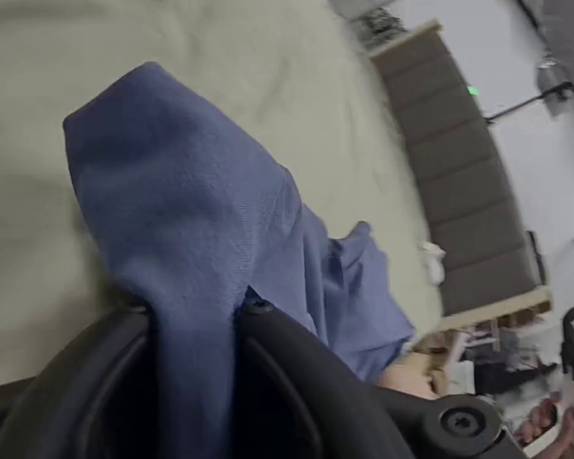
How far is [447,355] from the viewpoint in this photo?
7.664 feet

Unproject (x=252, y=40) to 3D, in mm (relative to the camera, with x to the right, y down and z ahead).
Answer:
(-33, -216, 356)

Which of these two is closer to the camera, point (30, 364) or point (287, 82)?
point (30, 364)

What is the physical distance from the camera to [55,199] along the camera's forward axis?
131mm

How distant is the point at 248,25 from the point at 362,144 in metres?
0.380

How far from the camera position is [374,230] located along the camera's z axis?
1.886 ft

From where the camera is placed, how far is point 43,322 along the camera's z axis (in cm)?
11.7

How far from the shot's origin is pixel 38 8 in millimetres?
124

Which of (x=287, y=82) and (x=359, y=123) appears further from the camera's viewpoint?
(x=359, y=123)

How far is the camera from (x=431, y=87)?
1.273 metres

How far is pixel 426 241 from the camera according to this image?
103.2 centimetres

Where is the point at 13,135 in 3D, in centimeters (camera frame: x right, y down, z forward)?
(-11.8, -3.5, 11.4)

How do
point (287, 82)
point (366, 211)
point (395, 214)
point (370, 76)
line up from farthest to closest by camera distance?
point (370, 76), point (395, 214), point (366, 211), point (287, 82)

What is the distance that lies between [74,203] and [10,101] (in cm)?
5.8

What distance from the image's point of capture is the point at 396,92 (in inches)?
53.24

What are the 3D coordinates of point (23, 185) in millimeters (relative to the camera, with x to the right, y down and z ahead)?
(-111, -13, 117)

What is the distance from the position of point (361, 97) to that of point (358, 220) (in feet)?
1.582

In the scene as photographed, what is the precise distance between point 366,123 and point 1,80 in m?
0.766

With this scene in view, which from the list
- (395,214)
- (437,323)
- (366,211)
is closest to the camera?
(366,211)

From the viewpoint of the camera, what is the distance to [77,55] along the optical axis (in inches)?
5.83

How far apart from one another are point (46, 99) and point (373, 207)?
54.6cm

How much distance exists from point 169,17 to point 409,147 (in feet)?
4.019

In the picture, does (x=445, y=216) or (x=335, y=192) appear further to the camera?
(x=445, y=216)
